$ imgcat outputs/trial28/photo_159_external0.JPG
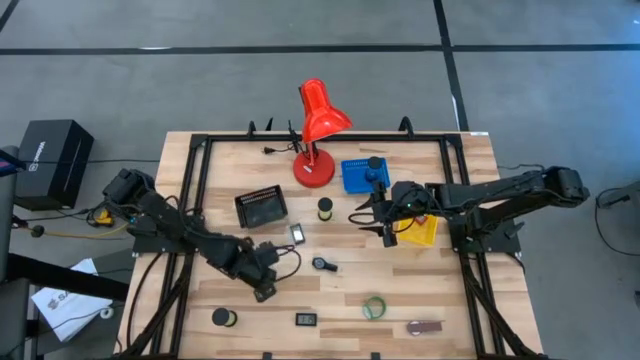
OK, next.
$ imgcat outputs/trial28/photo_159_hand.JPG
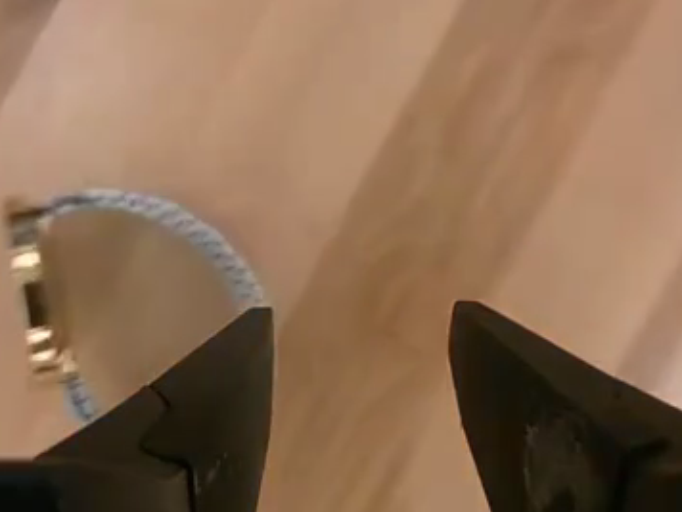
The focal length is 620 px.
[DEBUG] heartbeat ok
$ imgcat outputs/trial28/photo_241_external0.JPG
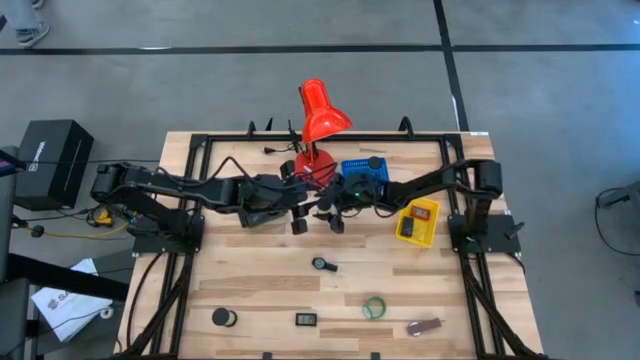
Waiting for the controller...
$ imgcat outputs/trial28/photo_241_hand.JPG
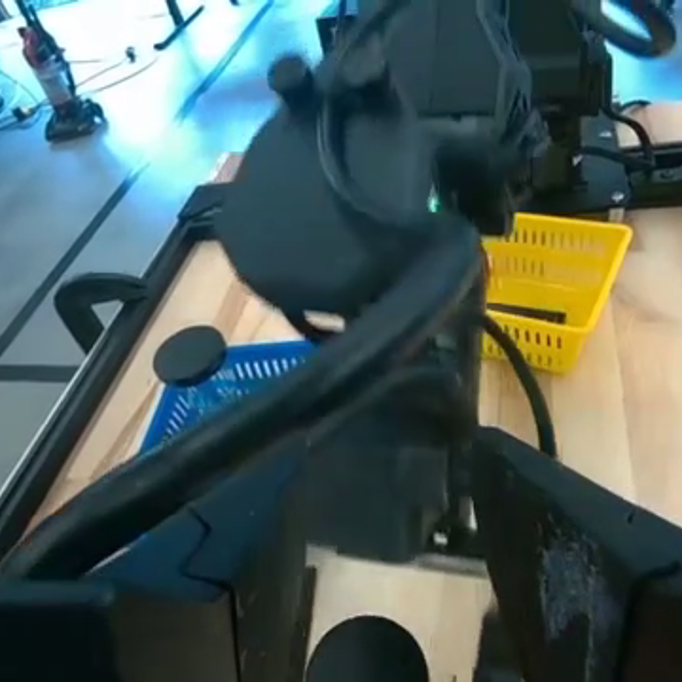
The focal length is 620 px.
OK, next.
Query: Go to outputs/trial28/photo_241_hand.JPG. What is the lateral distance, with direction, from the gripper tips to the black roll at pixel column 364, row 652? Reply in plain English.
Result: For the black roll at pixel column 364, row 652: 0.1 cm left.
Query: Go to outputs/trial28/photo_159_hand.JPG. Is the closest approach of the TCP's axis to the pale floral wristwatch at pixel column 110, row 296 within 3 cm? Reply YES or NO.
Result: NO
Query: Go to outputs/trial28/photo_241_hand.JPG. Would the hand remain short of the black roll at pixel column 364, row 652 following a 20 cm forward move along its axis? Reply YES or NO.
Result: NO
